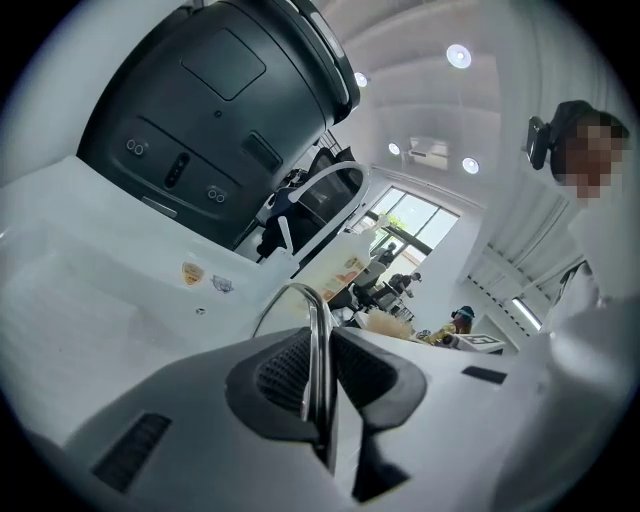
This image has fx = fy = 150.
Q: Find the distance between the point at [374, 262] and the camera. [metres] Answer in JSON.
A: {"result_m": 1.115}
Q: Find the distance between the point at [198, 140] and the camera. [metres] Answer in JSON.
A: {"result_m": 0.227}
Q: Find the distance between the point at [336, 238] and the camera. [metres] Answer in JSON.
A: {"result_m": 0.335}
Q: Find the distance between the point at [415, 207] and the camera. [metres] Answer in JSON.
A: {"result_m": 4.962}
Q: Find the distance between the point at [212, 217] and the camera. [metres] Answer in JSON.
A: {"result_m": 0.364}
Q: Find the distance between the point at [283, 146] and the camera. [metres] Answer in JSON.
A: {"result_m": 0.358}
